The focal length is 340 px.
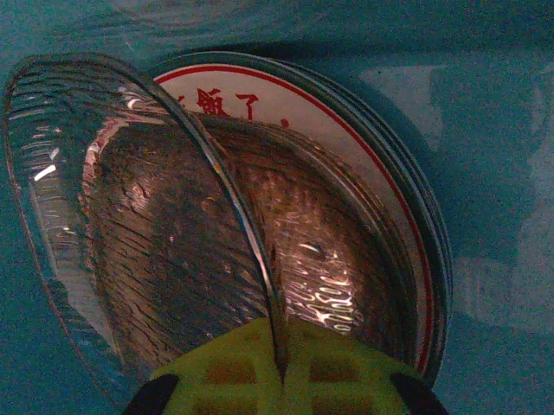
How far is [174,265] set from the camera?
0.130m

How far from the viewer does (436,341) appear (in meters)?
0.102

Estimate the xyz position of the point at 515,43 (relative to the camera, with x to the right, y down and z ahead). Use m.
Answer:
(0.071, -0.050, 0.101)

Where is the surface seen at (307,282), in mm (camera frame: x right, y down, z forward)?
(9, 22, 105)

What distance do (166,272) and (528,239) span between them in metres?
0.134

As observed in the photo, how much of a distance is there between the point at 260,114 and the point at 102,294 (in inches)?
4.47

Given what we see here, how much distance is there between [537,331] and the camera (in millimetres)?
123

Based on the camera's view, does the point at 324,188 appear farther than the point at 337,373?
Yes

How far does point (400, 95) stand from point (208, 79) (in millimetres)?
70

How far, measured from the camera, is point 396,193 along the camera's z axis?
0.326ft

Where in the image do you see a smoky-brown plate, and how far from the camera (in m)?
[147, 225], 0.132 m

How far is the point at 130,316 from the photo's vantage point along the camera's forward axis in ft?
0.500

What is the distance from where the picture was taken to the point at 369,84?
0.414 feet

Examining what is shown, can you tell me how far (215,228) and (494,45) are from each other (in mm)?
105

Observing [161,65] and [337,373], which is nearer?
[337,373]

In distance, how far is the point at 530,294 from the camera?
0.400 ft

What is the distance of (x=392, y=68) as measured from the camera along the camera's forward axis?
0.121m
